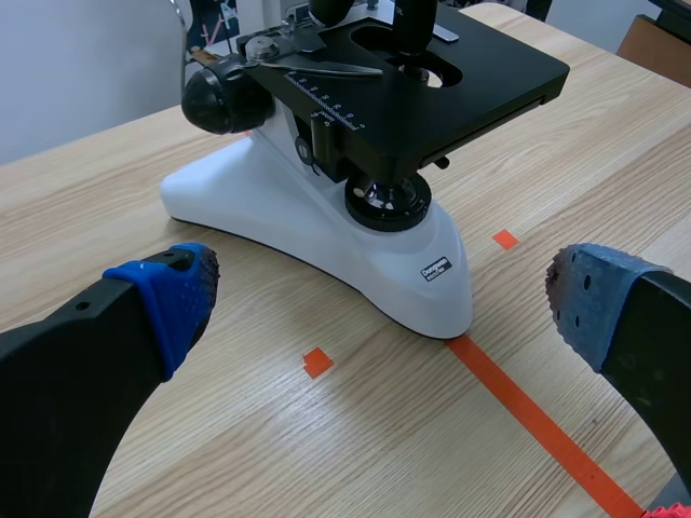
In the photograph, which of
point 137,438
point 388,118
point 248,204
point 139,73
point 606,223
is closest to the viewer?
point 388,118

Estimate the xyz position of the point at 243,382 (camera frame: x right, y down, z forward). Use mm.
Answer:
(-78, 86, 313)

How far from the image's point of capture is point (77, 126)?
1.250m

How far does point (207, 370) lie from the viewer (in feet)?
1.043

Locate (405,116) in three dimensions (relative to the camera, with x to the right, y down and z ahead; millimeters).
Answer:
(27, -72, 202)

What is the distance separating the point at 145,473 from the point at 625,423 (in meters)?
0.331

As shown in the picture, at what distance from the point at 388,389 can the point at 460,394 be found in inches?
2.09

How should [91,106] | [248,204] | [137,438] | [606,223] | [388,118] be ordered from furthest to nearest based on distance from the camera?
[91,106] → [606,223] → [248,204] → [137,438] → [388,118]

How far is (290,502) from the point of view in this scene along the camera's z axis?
26.5 centimetres

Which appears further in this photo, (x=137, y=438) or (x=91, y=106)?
(x=91, y=106)

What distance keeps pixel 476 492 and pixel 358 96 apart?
9.84 inches

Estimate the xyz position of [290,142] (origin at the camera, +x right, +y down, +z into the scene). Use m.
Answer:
(-0.044, -0.094, 0.323)

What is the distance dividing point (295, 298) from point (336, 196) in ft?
0.307

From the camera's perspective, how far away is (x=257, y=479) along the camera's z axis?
0.273 metres

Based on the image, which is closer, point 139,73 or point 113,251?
point 113,251

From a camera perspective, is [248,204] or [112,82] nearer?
[248,204]

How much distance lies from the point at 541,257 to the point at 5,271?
1.579 ft

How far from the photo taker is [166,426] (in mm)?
292

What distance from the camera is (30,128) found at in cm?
114.1

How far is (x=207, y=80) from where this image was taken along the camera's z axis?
0.975ft

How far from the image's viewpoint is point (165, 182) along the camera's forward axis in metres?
0.379

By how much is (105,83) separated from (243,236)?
4.069ft

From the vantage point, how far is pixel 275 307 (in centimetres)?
35.3
